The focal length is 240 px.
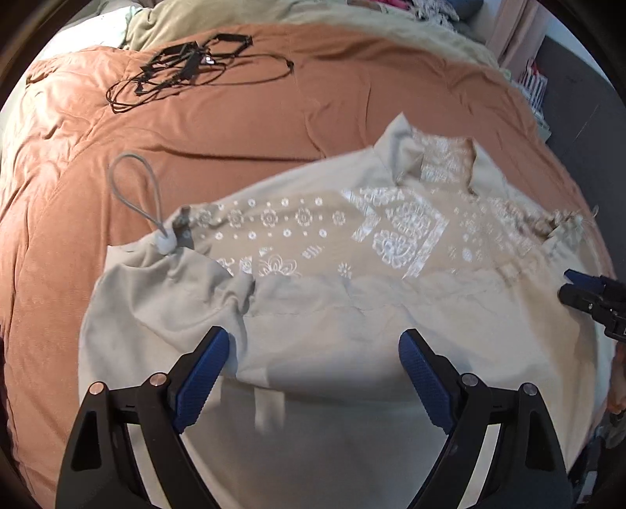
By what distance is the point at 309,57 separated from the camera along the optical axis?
14.75 inches

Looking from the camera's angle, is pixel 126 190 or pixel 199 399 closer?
pixel 199 399

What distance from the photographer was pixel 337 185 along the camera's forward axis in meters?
0.196

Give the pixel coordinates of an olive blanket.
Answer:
(352, 19)

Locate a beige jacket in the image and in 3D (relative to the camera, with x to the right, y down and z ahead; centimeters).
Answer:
(344, 305), at (1.9, 2.3, 13.5)

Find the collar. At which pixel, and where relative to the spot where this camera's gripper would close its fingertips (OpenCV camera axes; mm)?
(403,141), offset (94, -163, 83)

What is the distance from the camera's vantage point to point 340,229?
176 millimetres

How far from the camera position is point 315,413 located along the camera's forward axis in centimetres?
11.4

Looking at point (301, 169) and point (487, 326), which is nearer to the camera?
point (487, 326)

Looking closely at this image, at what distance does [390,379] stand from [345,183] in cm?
15.6

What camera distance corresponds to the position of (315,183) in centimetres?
19.5

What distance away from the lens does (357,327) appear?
0.123 metres

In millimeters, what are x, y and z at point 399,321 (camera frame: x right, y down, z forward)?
(49, 31, 128)

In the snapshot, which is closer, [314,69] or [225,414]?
[225,414]

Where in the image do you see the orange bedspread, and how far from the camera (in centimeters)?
[219,117], 25.8 centimeters

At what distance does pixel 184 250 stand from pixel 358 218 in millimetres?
127

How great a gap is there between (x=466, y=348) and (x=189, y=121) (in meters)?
0.377

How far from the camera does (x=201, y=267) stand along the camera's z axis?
5.17 inches

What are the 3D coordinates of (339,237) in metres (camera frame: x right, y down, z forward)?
(0.020, -0.021, 0.173)

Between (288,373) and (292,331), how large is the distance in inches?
0.91

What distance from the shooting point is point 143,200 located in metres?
0.185
